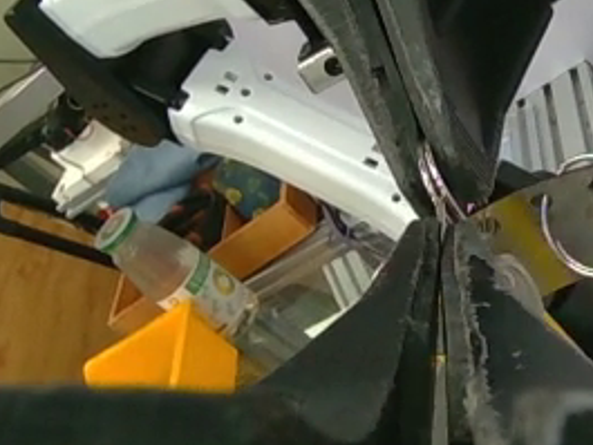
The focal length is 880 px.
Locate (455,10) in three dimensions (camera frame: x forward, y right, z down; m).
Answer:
(0.183, 0.034, -0.046)

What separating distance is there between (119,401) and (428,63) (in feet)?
0.434

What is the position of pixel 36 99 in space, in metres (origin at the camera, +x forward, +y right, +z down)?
(0.848, -0.235, -0.115)

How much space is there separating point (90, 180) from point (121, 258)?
0.635 m

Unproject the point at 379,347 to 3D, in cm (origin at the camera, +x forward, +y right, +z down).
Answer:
(9.2, 0.9, 1.3)

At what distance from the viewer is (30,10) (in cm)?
51.2

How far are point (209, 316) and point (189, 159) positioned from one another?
27.0cm

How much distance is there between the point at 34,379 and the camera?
2.292 meters

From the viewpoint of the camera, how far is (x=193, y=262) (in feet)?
2.901

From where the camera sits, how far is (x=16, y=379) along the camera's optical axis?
2.267 metres

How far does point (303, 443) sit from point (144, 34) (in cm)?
47.7

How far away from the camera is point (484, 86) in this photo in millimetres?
183

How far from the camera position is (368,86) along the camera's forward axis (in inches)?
6.52

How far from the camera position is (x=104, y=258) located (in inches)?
70.94

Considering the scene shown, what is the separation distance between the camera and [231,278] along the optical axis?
2.990 ft

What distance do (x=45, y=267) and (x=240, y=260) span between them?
1693 mm

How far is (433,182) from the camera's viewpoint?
0.159 meters

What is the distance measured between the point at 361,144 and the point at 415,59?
0.367 metres
